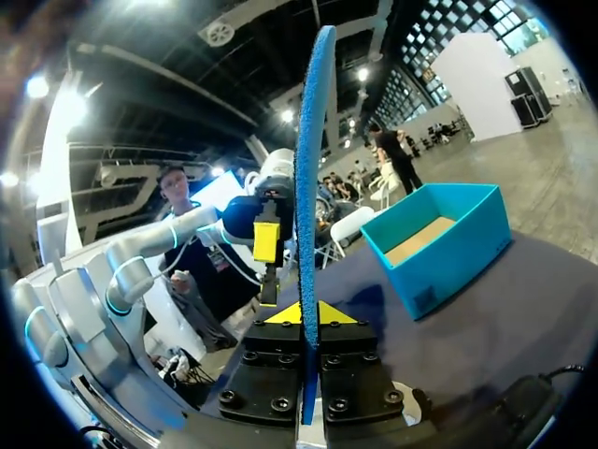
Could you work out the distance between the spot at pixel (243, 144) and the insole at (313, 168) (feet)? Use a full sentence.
The distance separating the spot at pixel (243, 144) and the insole at (313, 168) is roughly 23.9 feet.
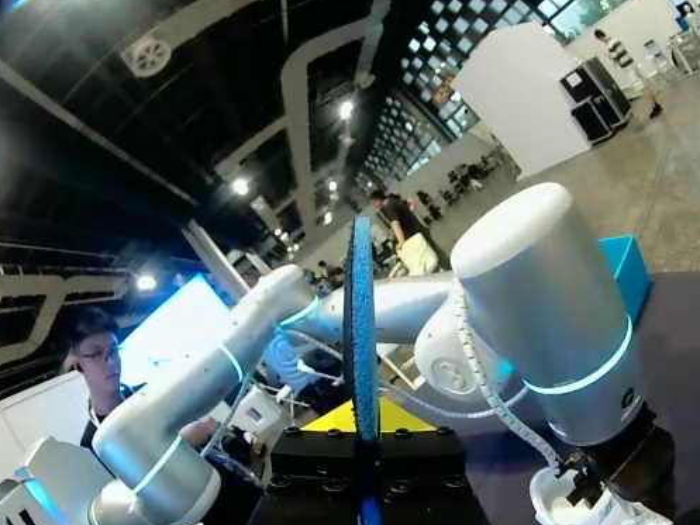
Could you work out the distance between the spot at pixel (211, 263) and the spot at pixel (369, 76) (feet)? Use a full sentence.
The distance separating the spot at pixel (211, 263) and the spot at pixel (369, 76) is roughly 18.7 feet.
